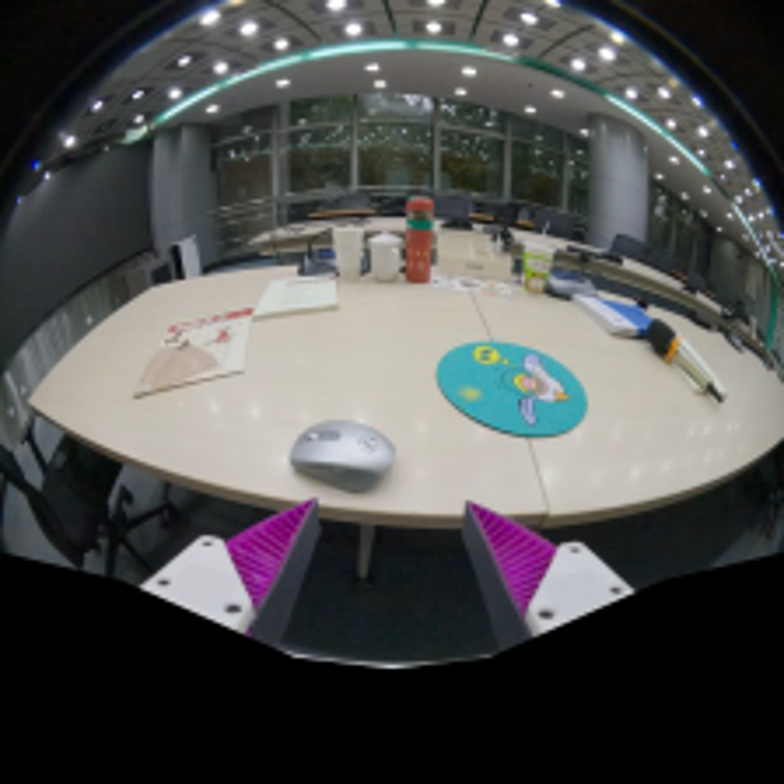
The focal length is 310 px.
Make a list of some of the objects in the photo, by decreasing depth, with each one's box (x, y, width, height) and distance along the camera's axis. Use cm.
black office chair: [287, 203, 31, 21]; 390.4 cm
black office chair: [336, 192, 35, 18]; 377.8 cm
black office chair: [532, 206, 42, 36]; 297.9 cm
black office chair: [374, 196, 32, 21]; 289.8 cm
black office chair: [434, 196, 38, 24]; 270.2 cm
black office chair: [609, 234, 42, 28]; 261.5 cm
white cup: [368, 234, 34, 50]; 71.6 cm
white cup: [332, 228, 32, 52]; 69.4 cm
white notebook: [252, 276, 84, 42]; 66.6 cm
green cup: [525, 242, 28, 52]; 66.1 cm
red bottle: [406, 196, 28, 88]; 65.0 cm
blue and white book: [570, 294, 81, 42]; 59.5 cm
magazine: [133, 308, 119, 88]; 46.2 cm
round teal mouse pad: [438, 343, 150, 95]; 38.2 cm
silver computer mouse: [290, 420, 106, 74]; 25.6 cm

